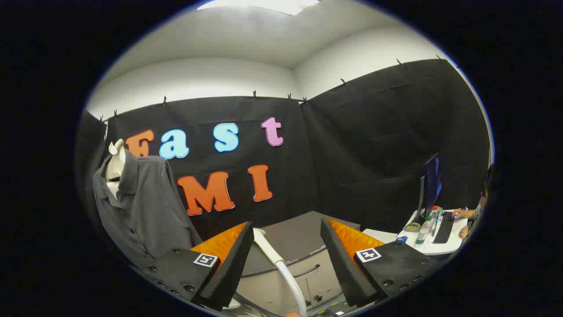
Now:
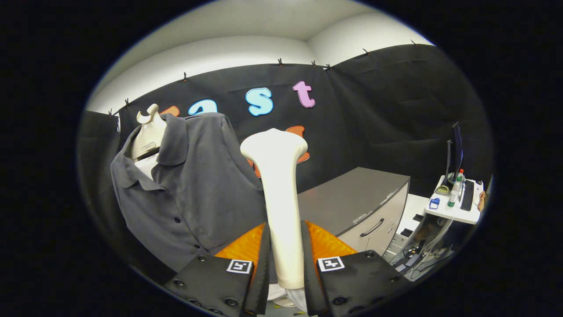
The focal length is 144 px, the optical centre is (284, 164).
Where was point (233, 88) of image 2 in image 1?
[203, 121]
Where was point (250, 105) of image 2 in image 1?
[217, 141]
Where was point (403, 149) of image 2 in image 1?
[371, 187]
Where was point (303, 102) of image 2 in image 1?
[270, 140]
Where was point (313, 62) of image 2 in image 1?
[289, 96]
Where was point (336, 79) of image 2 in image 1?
[310, 114]
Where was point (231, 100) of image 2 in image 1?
[200, 133]
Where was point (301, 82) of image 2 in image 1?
[271, 118]
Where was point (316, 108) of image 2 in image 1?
[283, 146]
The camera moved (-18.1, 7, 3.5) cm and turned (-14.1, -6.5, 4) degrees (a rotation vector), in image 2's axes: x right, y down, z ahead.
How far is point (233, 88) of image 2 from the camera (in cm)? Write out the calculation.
Match in image 1: (203, 121)
Lens distortion: too large to triangulate
Depth ≈ 90.4 cm
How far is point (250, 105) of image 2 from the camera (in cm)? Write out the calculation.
Match in image 1: (217, 141)
Lens distortion: too large to triangulate
Depth ≈ 97.6 cm
